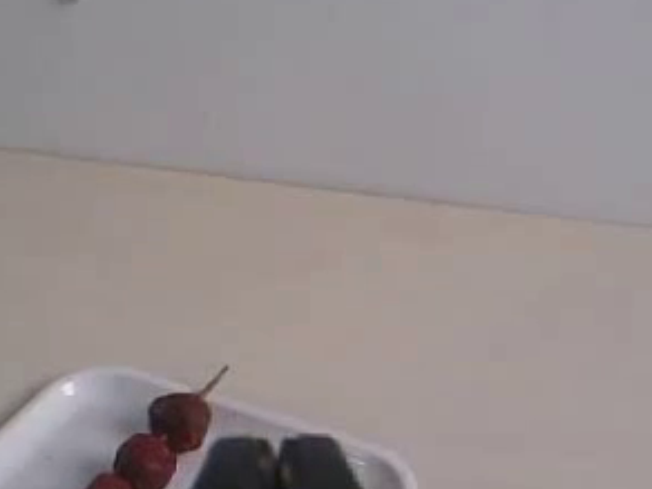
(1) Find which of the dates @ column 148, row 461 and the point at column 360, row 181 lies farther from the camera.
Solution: The point at column 360, row 181
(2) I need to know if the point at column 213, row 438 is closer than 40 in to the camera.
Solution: Yes
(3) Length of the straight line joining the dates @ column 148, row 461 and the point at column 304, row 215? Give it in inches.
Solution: Around 9.6 in
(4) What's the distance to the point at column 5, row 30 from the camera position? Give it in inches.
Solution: Around 28.6 in
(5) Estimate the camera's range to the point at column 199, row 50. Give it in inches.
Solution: Around 26.6 in
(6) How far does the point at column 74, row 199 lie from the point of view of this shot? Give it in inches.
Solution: Around 28.2 in
